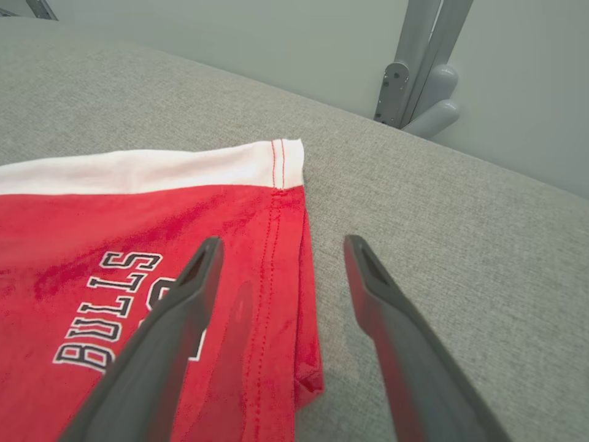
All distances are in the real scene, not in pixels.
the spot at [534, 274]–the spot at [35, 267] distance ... 10 in
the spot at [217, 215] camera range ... 6 in
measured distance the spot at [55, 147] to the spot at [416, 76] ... 18 in
